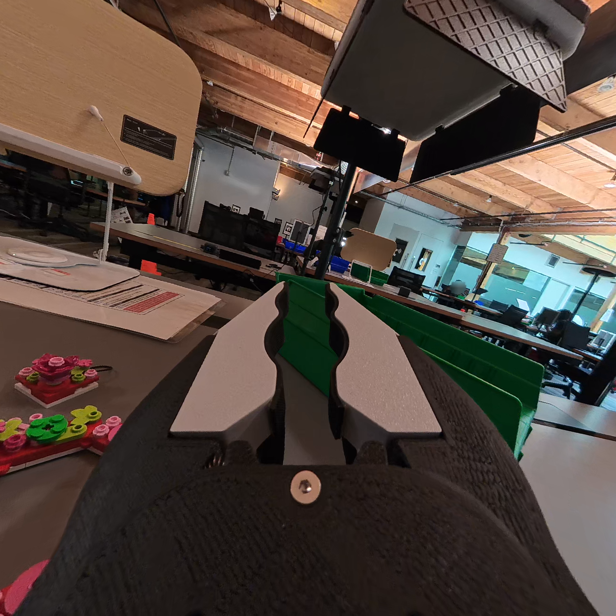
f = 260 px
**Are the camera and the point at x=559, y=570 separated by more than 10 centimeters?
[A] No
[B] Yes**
[A]

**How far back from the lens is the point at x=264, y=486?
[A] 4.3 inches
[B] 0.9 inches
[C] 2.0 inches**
[C]

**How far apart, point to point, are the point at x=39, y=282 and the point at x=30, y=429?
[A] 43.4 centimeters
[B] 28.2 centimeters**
[B]

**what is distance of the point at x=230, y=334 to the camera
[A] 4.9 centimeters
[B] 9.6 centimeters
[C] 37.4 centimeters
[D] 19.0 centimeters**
[B]

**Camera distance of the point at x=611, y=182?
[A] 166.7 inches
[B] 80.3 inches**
[A]

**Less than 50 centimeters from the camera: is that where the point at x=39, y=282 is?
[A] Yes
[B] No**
[A]

